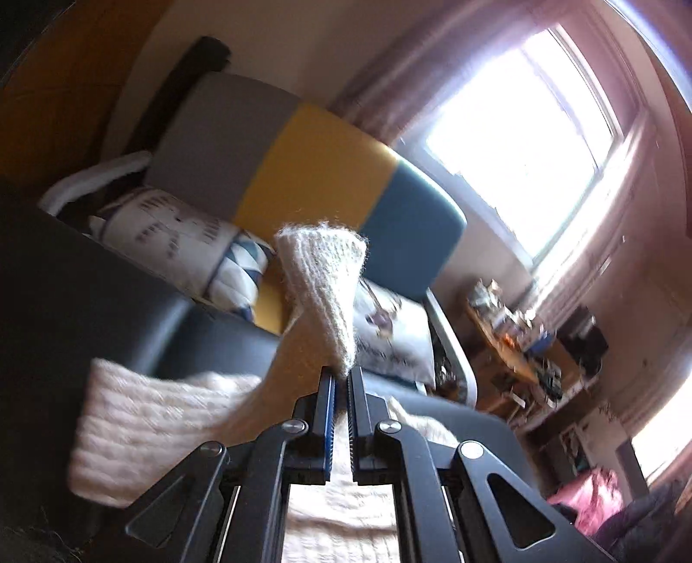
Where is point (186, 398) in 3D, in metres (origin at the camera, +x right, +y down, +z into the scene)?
(-0.153, 0.094, 0.218)

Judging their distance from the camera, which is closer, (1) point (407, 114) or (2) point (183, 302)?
(2) point (183, 302)

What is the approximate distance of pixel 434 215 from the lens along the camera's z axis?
2.823 feet

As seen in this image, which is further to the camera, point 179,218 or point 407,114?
point 407,114

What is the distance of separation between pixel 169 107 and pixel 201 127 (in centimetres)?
17.5

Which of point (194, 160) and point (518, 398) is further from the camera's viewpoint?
point (518, 398)

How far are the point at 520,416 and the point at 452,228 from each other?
1423 millimetres

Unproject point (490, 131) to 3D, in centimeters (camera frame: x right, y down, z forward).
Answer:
(72.9, -84.1, 95.5)

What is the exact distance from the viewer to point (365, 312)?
744 mm

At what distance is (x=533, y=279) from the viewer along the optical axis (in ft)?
4.535

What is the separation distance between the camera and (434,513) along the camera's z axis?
44 millimetres

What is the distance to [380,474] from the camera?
68 mm

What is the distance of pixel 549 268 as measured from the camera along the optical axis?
1.275 meters

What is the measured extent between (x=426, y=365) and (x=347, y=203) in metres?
0.560

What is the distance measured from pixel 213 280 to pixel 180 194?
0.375m

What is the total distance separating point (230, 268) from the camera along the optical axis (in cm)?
58.1

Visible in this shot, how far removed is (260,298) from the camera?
2.310ft
